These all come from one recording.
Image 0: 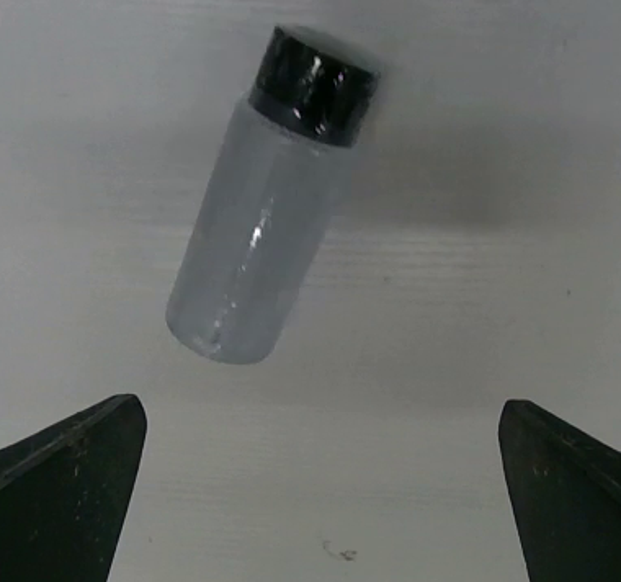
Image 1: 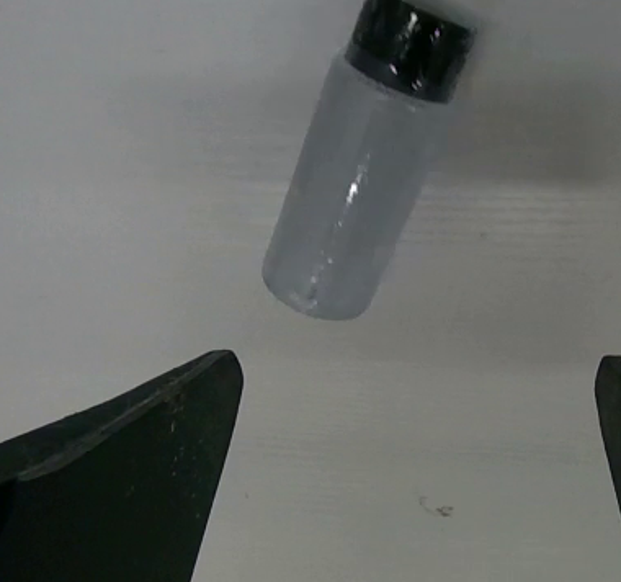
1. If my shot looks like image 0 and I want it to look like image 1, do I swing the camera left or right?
left
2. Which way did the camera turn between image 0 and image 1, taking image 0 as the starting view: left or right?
left
